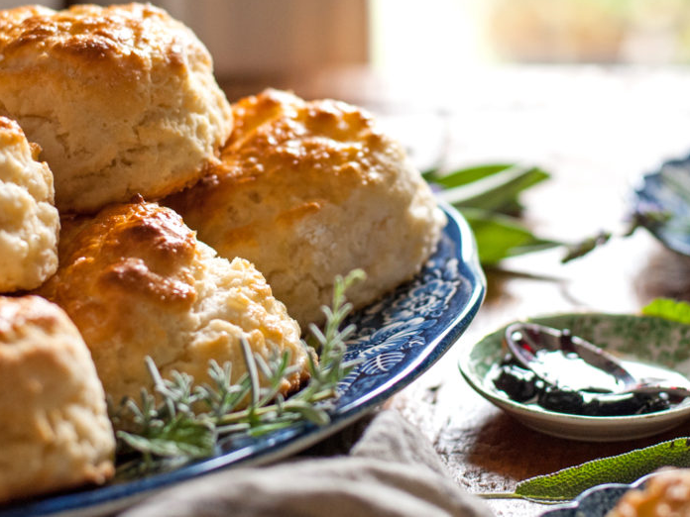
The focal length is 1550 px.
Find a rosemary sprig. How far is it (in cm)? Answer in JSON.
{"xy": [233, 401], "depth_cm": 36.1}
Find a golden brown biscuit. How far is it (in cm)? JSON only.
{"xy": [93, 95], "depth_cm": 41.0}
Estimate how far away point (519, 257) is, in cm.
55.1
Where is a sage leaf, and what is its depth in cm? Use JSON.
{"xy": [649, 460], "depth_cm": 38.0}
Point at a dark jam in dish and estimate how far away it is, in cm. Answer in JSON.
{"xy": [571, 398], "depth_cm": 41.6}
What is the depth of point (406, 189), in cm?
45.6
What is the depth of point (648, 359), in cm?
45.2
